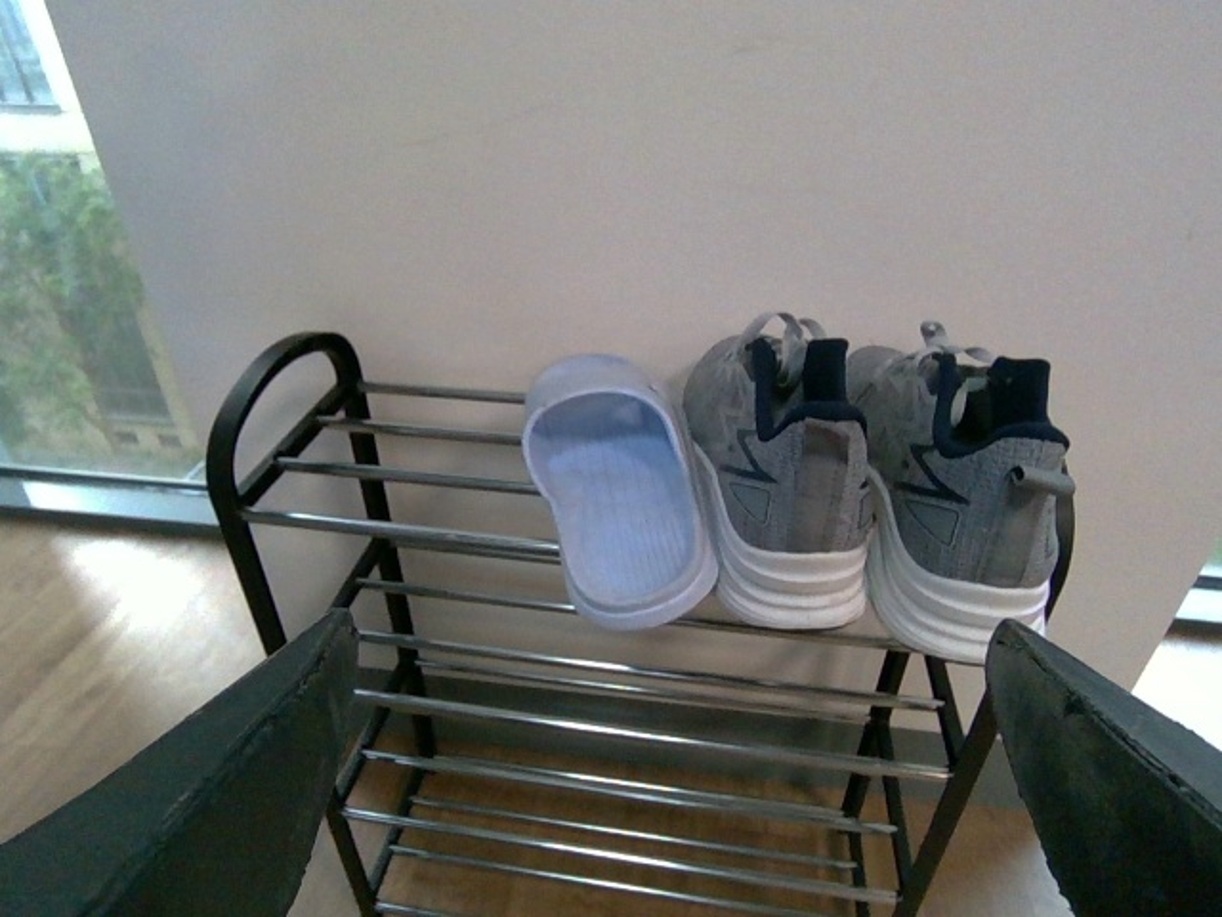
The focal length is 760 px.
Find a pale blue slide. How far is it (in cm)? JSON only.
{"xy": [604, 440], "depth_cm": 50.0}
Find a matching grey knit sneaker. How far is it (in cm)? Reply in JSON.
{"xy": [778, 434], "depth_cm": 35.2}
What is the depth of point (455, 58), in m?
0.50
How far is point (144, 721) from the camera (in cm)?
104.5
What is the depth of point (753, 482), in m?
0.37
